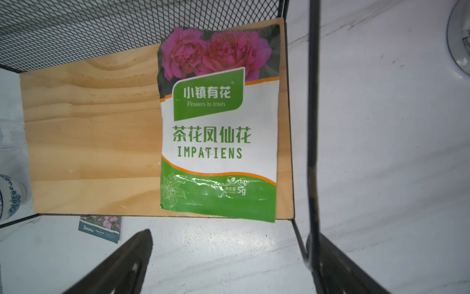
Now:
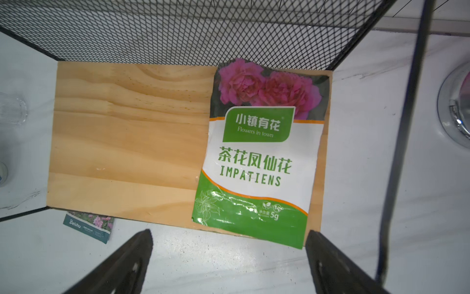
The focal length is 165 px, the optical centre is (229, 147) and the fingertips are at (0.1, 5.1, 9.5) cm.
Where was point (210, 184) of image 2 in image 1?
[170, 167]
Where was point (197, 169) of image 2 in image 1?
[158, 155]
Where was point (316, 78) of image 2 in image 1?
[268, 31]
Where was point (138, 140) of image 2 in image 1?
[100, 136]
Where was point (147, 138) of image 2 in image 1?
[108, 132]
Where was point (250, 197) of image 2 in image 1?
[212, 175]
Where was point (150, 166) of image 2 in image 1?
[115, 160]
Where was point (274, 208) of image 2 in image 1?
[240, 183]
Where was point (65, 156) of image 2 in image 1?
[41, 164]
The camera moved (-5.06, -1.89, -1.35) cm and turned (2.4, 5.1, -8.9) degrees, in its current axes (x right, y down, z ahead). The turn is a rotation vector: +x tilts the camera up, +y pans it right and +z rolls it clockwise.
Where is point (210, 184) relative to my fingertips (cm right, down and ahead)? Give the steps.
Same point in image 1: (170, 167)
Lens distortion: small
Corrected for the turn = (170, 167) rotated by (-2.4, -5.1, 8.9) degrees = (149, 164)
Parallax in x = 149 - 210 = -61 px
Pixels from centre = 149 - 229 = -80 px
Depth = (focal length * move right - pixels from centre * move ahead) / parallax = (165 * (-5.06) - (-80) * (-1.35)) / (-61) = (-834.9 - 108) / (-61) = -942.9 / (-61) = 15.5 cm
Right of the camera: about -1.8 cm
Down from the camera: about 3.2 cm
Offset = (right, down, depth) - fingertips = (-1.8, 3.2, 15.5) - (0.1, 5.1, 9.5) = (-1.9, -1.9, 6.0) cm
Between the fingers? no
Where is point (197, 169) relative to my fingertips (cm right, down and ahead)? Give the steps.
Same point in image 1: (158, 155)
Lens distortion: small
Corrected for the turn = (158, 155) rotated by (-2.4, -5.1, 8.9) degrees = (139, 150)
Parallax in x = 139 - 197 = -58 px
Pixels from centre = 139 - 229 = -90 px
Depth = (focal length * move right - pixels from centre * move ahead) / parallax = (165 * (-5.06) - (-90) * (-1.35)) / (-58) = (-834.9 - 121.5) / (-58) = -956.4 / (-58) = 16.5 cm
Right of the camera = (x - centre x) * depth / focal length = (197 - 229) * 16.5 / 165 = -3.2 cm
Down from the camera = (y - centre y) * depth / focal length = (169 - 147) * 16.5 / 165 = 2.2 cm
Offset = (right, down, depth) - fingertips = (-3.2, 2.2, 16.5) - (0.1, 5.1, 9.5) = (-3.3, -2.9, 7.0) cm
Between the fingers? no
